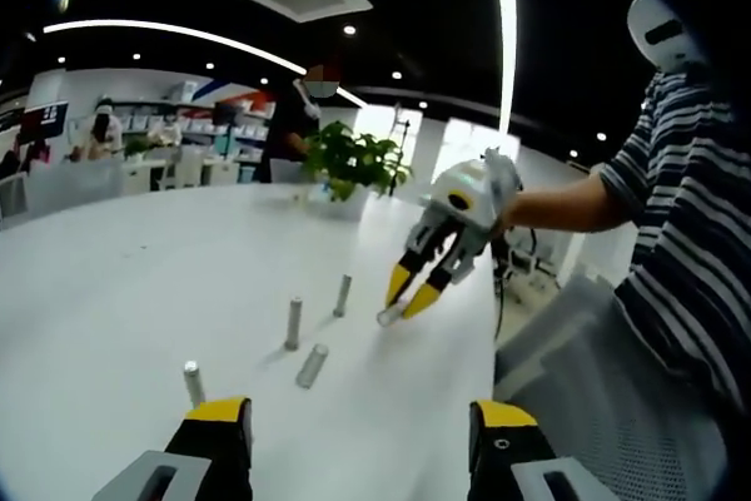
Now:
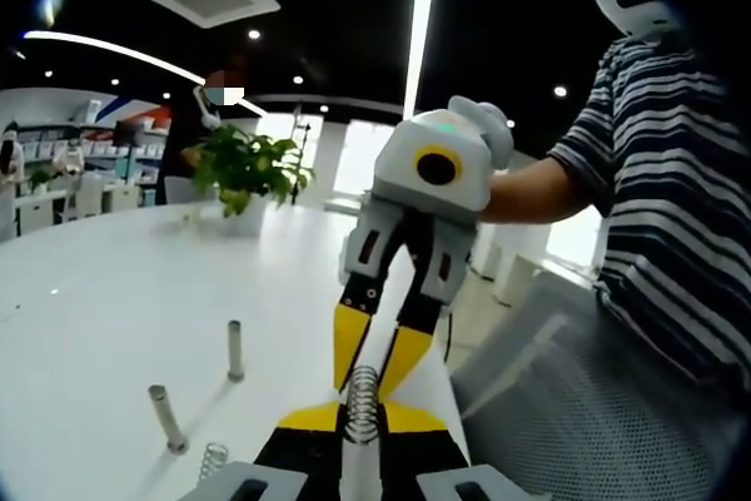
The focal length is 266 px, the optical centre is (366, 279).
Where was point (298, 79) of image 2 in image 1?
[397, 74]
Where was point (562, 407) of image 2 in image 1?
[571, 382]
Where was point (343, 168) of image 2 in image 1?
[440, 165]
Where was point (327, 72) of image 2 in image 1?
[424, 69]
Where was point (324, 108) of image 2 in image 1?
[423, 104]
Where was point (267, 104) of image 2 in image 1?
[367, 96]
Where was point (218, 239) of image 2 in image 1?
[324, 218]
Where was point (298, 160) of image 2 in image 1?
[398, 159]
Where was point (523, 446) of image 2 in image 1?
[536, 408]
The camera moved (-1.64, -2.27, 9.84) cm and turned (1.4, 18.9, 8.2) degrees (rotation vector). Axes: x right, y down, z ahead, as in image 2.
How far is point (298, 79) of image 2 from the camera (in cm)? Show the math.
Same point in image 1: (397, 74)
Lens distortion: too large to triangulate
Depth by eye: about 335.7 cm
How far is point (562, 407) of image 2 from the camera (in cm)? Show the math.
Same point in image 1: (571, 382)
Lens distortion: too large to triangulate
Depth by eye: about 16.2 cm
